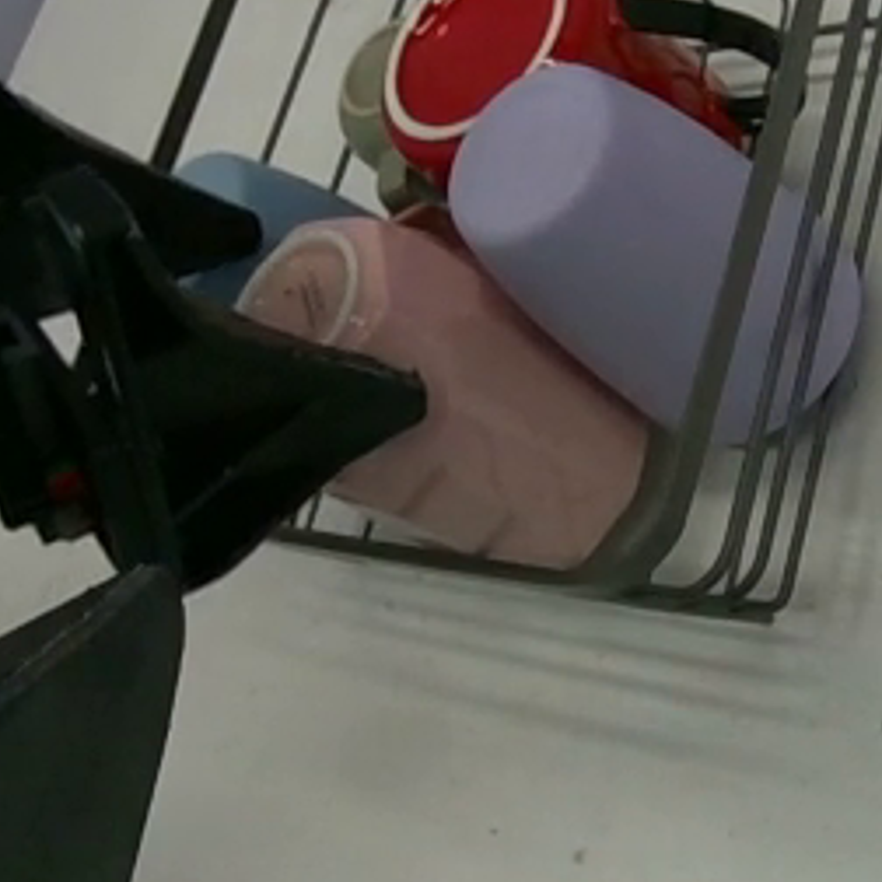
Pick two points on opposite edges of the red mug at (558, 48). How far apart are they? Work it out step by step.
Physical size ≈ 11.4 cm
Endpoints: (385, 70), (756, 23)
Apparent size = √((756 − 385)² + (70 − 23)²) = 374 px
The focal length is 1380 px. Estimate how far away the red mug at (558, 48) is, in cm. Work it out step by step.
Depth = focal length × physical size / apparent size = 1380 × 11.4 / 374 = 42.1 cm
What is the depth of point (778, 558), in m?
0.40
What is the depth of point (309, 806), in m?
0.48
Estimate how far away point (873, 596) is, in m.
0.38
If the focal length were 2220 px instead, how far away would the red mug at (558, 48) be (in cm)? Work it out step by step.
Depth = focal length × physical size / apparent size = 2220 × 11.4 / 374 = 67.7 cm
